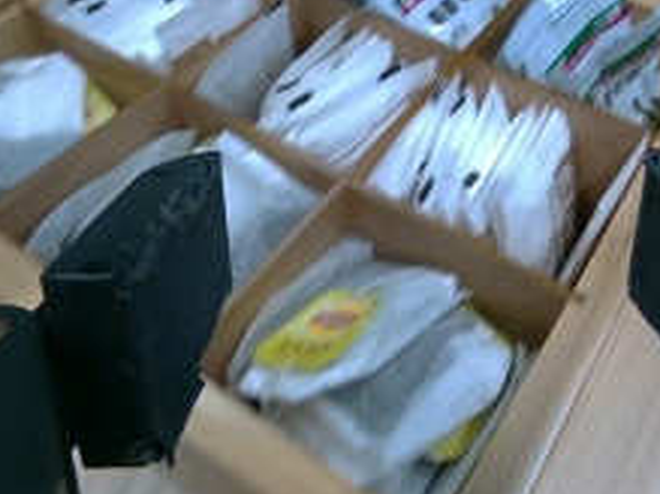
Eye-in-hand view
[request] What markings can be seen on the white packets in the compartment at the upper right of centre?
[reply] small black marks
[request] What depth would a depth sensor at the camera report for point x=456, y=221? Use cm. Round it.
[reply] About 18 cm from the camera.
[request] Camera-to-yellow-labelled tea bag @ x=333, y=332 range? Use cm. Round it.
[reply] Somewhere near 16 cm.
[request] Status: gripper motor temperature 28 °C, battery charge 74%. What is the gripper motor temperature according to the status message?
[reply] The gripper motor temperature is 28 °C.
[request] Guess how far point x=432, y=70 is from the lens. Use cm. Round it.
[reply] 22 cm.
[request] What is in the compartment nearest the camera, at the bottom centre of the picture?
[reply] tea bags
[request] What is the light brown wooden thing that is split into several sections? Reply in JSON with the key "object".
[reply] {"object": "divided wooden box"}
